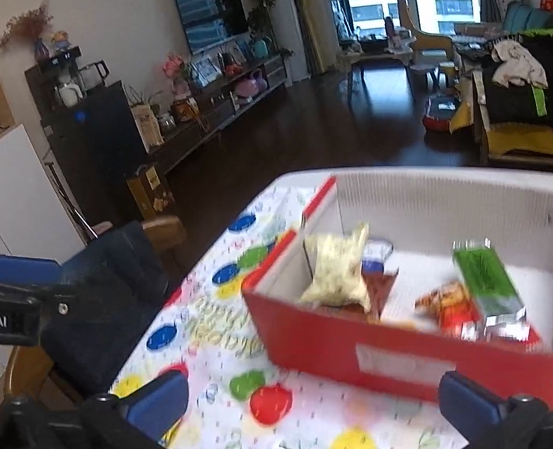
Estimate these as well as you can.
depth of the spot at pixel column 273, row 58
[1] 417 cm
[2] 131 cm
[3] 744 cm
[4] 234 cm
1
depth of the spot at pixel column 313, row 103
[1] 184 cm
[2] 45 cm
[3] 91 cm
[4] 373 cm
4
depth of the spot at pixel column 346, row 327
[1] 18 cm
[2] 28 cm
2
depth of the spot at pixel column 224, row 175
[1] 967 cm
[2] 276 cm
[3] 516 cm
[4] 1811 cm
2
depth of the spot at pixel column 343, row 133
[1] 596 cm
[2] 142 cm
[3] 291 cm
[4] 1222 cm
3
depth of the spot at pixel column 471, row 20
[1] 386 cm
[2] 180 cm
1
